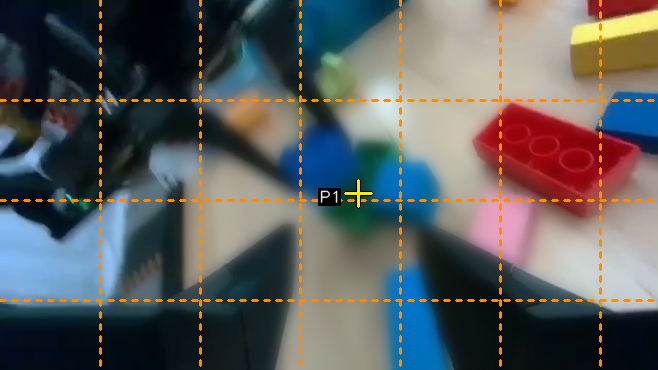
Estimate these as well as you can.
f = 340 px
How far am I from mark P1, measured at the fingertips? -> 10.9 cm
